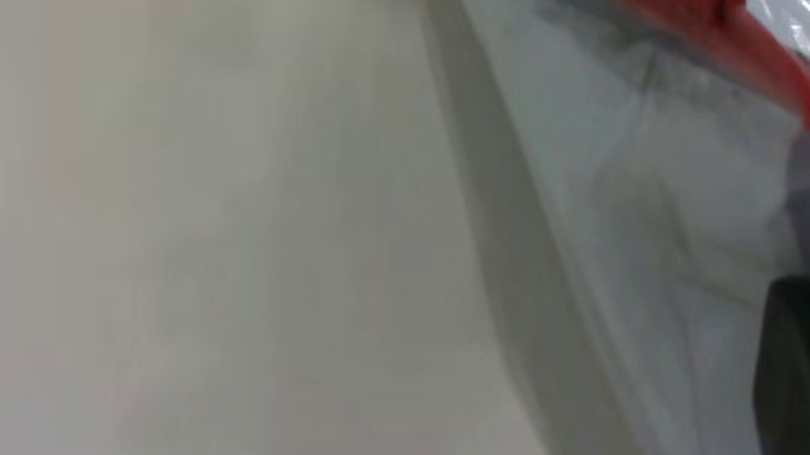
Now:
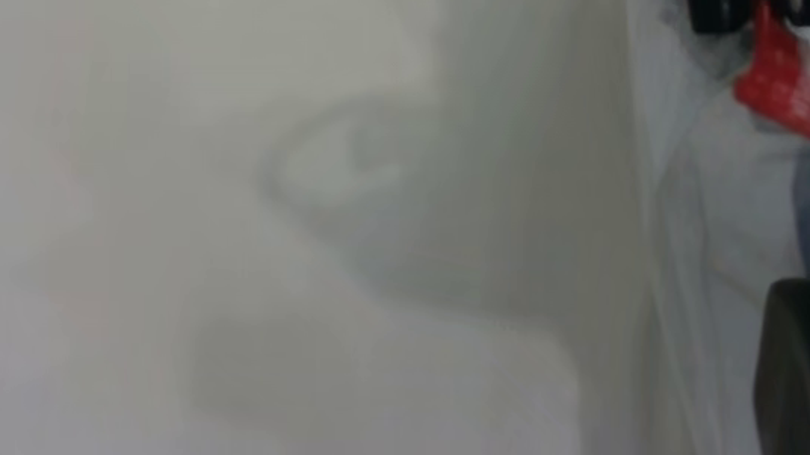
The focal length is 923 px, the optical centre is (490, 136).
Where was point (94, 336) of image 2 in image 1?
[44, 58]
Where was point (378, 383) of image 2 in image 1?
[334, 116]
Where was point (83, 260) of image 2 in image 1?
out of view
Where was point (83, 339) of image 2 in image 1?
[33, 60]
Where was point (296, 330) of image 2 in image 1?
[252, 63]
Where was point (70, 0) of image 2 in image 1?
out of view
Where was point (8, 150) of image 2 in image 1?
out of view
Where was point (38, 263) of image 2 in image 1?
out of view
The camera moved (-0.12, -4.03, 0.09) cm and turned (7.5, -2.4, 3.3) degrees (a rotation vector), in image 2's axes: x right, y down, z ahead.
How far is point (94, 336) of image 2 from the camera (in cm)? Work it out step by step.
Match in image 1: (44, 58)
Lens distortion: small
Without the rotation = (44, 58) rotated by (-7.5, 2.4, -3.3) degrees = (91, 204)
Shift in y = 204 - 336 = -132 px
Pixels from centre = 204 - 136 = 68 px
Depth = (focal length * move down - pixels from centre * move ahead) / shift = (923 * (-4.03) - 68 * 0.09) / (-132) = (-3719.69 - 6.12) / (-132) = -3725.81 / (-132) = 28.2 cm
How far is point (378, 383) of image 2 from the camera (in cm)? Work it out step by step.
Match in image 1: (334, 116)
Lens distortion: small
Without the rotation = (334, 116) rotated by (-7.5, 2.4, -3.3) degrees = (375, 245)
Shift in y = 245 - 383 = -138 px
Pixels from centre = 245 - 136 = 109 px
Depth = (focal length * move down - pixels from centre * move ahead) / shift = (923 * (-4.03) - 109 * 0.09) / (-138) = (-3719.69 - 9.81) / (-138) = -3729.5 / (-138) = 27.0 cm
